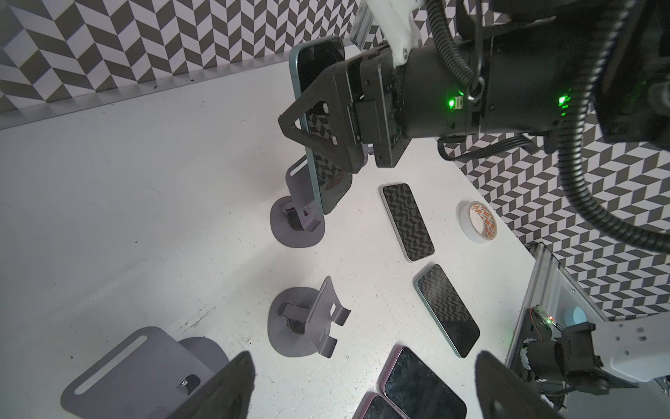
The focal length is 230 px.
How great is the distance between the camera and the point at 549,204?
1.864ft

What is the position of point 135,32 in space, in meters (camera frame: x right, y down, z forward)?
(-0.291, -0.235, 0.306)

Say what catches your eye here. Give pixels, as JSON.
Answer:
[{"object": "phone stand", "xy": [295, 226]}]

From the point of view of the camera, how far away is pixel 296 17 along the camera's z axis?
18.06 inches

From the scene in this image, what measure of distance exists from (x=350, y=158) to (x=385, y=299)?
0.869 feet

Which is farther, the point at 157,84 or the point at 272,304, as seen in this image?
the point at 157,84

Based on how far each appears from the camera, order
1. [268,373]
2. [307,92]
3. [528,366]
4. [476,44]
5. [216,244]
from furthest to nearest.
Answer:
[528,366], [216,244], [268,373], [307,92], [476,44]

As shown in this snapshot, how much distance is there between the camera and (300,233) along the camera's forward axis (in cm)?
36.2

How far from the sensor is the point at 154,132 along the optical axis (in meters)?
0.33

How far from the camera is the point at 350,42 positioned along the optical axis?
2.018 feet

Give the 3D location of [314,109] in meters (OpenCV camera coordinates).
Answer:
(-0.036, -0.089, 0.189)

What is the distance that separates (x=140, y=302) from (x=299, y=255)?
0.599ft

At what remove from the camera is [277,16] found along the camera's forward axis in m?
0.43

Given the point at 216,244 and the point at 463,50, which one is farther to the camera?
the point at 216,244

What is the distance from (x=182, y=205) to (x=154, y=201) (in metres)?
0.03

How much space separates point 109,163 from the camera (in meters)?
0.29

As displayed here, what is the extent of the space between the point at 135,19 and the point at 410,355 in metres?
0.56

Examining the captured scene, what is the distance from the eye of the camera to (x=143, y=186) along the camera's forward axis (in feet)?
0.98
